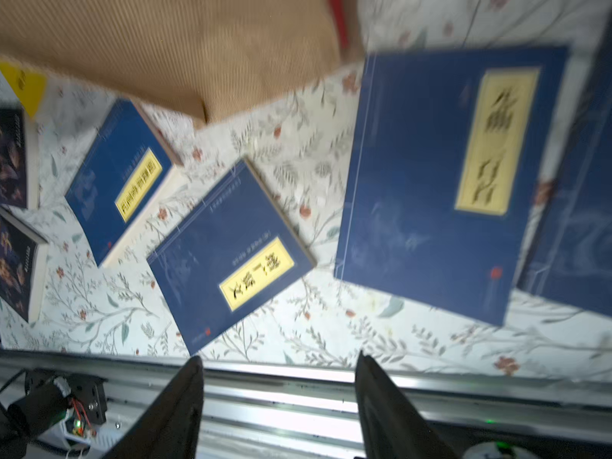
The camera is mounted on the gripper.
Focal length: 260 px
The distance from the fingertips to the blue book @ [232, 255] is 21cm.
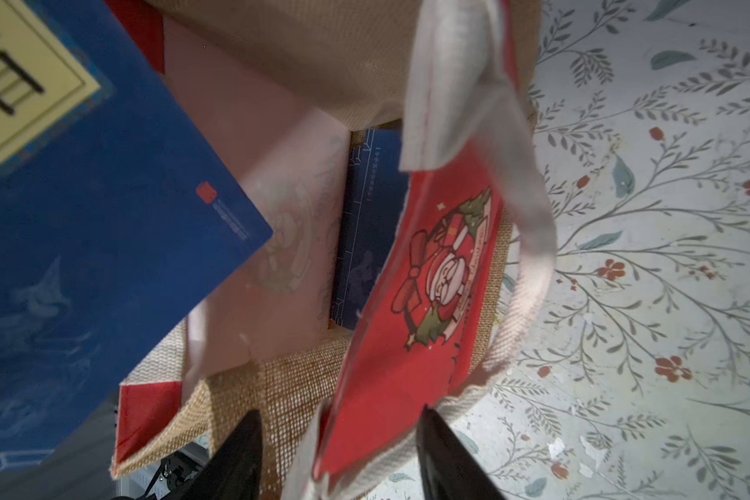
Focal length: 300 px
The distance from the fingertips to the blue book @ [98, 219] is 11cm.
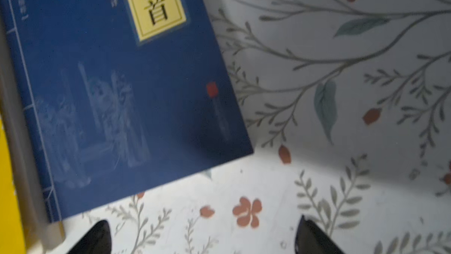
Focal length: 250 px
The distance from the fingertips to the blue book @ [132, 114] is 8cm.
